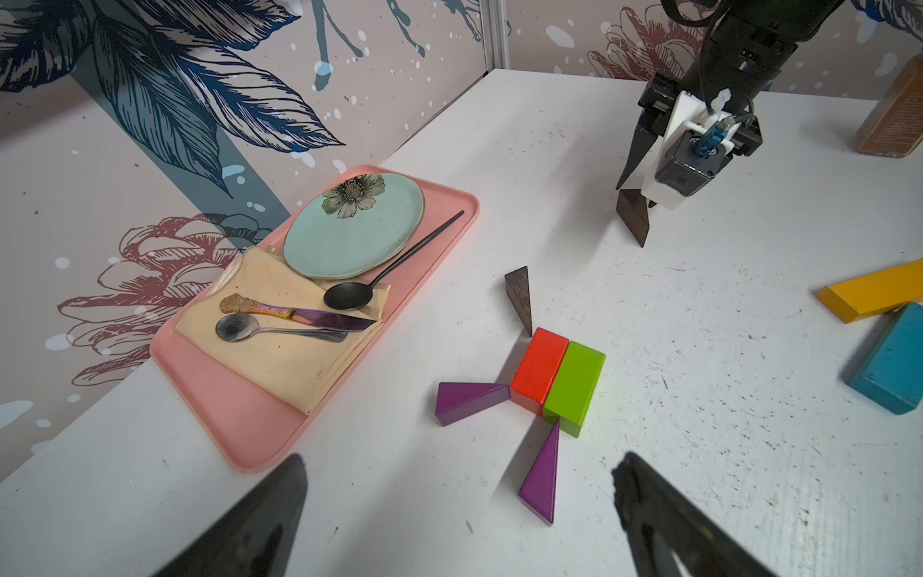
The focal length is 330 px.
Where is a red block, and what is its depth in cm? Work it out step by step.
Position in the image: (533, 379)
Edge pixels: (520, 364), (554, 377)
Size in the image = √((554 − 520)² + (377 − 364)²) = 36 px
Physical size ≈ 2.8 cm
Depth = focal length × physical size / size in the image = 330 × 2.8 / 36 = 25.7 cm
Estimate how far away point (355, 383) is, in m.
0.324
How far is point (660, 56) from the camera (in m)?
0.586
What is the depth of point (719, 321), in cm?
29.3
